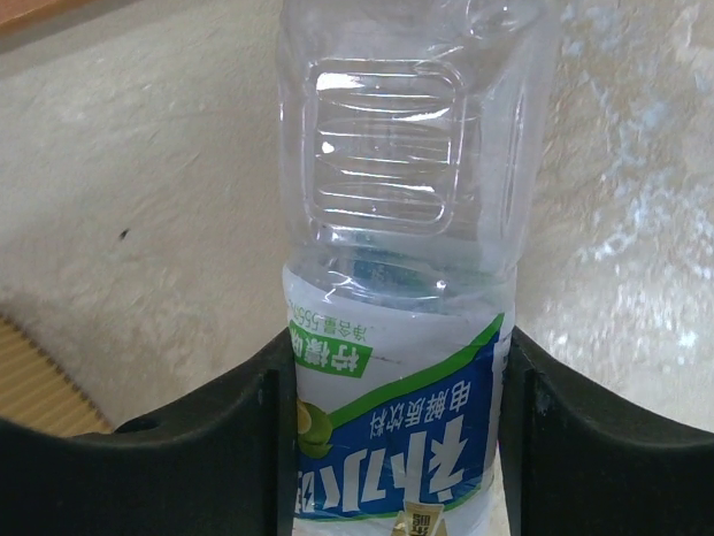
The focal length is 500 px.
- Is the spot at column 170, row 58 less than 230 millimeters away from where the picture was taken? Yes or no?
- Yes.
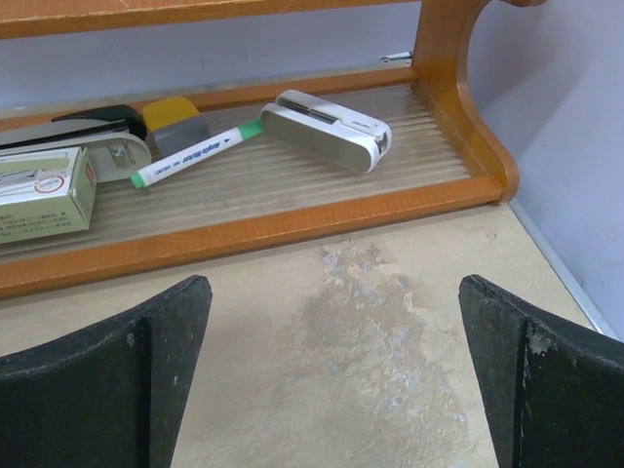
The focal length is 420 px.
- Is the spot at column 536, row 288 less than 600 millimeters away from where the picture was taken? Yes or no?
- Yes.
